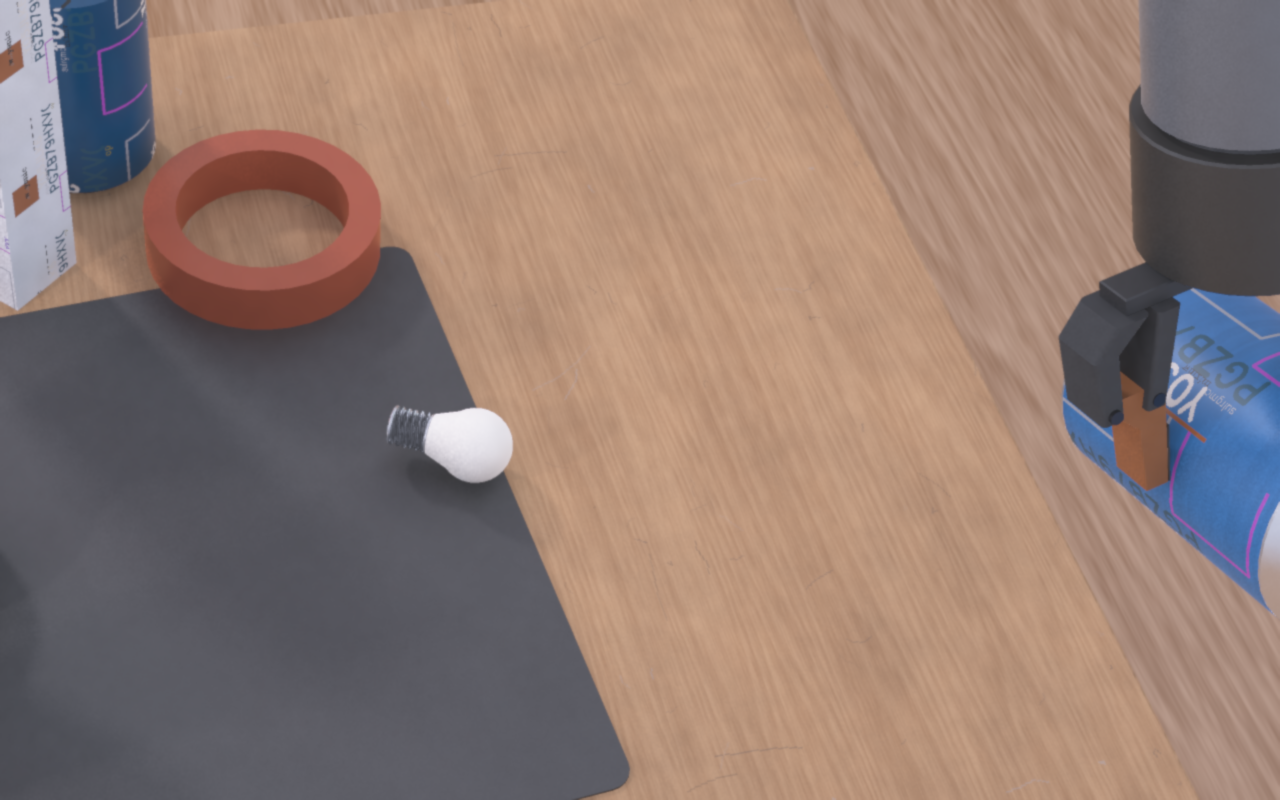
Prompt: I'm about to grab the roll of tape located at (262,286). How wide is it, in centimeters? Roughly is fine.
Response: approx. 10 cm

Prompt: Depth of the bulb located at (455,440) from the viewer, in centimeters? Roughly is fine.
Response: approx. 100 cm

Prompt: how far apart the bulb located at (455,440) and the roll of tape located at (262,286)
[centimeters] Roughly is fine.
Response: approx. 12 cm

